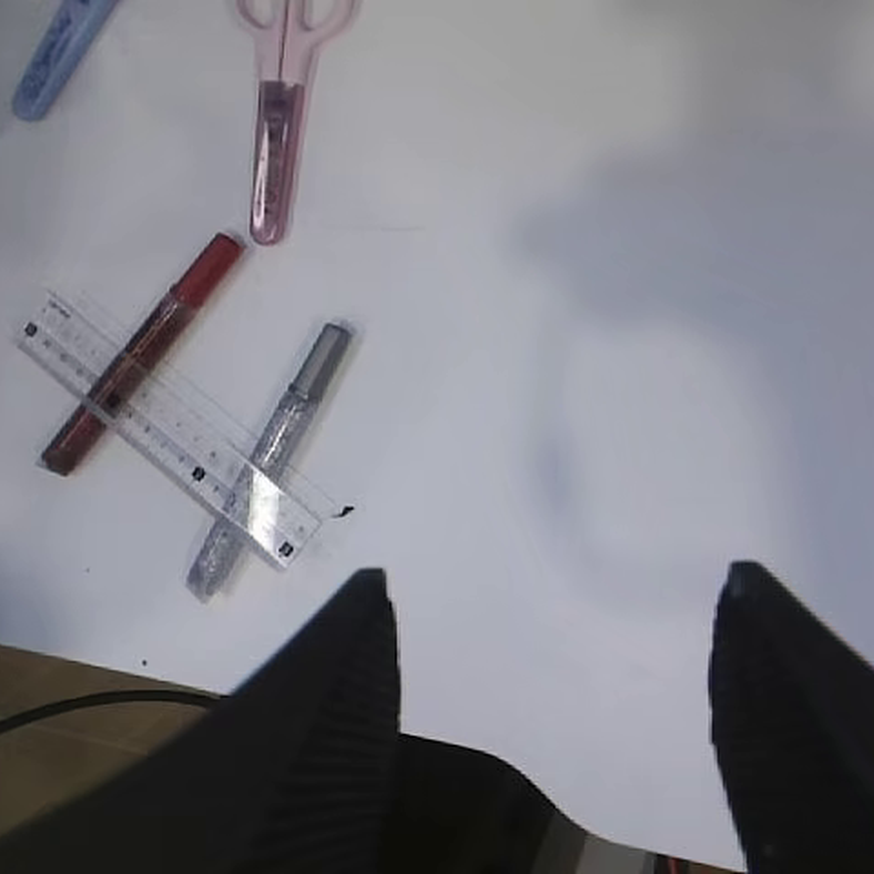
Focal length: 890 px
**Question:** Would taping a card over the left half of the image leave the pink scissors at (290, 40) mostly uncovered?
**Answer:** no

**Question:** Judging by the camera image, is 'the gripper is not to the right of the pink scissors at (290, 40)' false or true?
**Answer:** false

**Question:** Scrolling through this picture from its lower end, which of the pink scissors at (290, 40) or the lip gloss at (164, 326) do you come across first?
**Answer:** the lip gloss

